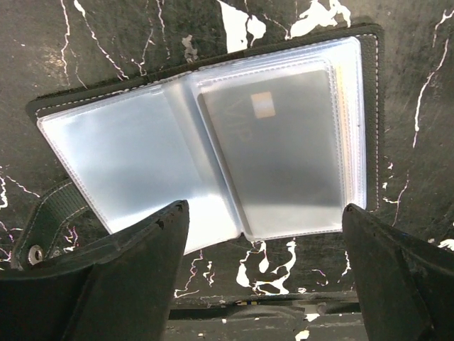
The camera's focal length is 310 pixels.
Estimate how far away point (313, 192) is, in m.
0.153
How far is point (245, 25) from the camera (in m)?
0.125
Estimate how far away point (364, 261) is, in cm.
11.8
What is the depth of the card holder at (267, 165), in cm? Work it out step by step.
Physical size ≈ 15.0 cm
Opposite edges: (80, 190), (379, 120)
Apparent size = √((379 − 80)² + (190 − 120)²) = 307 px
Distance = focal length × physical size ÷ apparent size = 310 × 15.0 ÷ 307 = 15.1 cm
